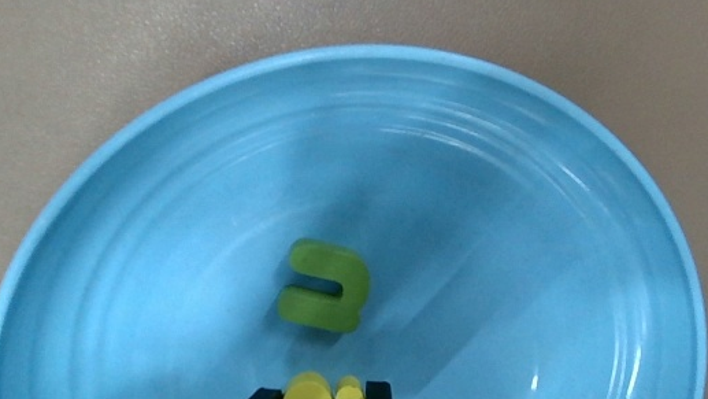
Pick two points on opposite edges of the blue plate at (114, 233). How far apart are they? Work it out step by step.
Actual span: about 18.1 cm
Opposite edges: (16, 254), (703, 304)
Span in the image = sqrt((703 - 16)^2 + (304 - 254)^2) = 689 px
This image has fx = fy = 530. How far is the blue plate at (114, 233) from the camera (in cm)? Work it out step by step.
Depth = focal length * actual span / span in the image = 530 * 18.1 / 689 = 13.9 cm
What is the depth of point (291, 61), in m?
0.126
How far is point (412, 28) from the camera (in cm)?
14.6
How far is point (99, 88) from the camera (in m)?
0.140
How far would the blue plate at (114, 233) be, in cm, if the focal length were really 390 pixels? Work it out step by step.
Depth = focal length * actual span / span in the image = 390 * 18.1 / 689 = 10.2 cm
